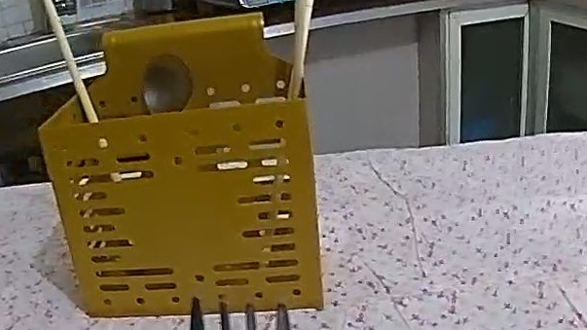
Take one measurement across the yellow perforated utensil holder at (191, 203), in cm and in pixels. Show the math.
Actual size ≈ 14.8 cm
Opposite edges: (53, 187), (311, 157)
Apparent size = √((311 − 53)² + (187 − 157)²) = 260 px
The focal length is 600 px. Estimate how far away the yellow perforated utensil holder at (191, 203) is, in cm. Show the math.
Depth = focal length × actual size / apparent size = 600 × 14.8 / 260 = 34.2 cm
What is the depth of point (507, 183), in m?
0.461
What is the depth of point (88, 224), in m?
0.347
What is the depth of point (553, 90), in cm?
141.8
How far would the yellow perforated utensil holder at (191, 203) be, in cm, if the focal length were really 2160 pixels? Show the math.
Depth = focal length × actual size / apparent size = 2160 × 14.8 / 260 = 123.0 cm
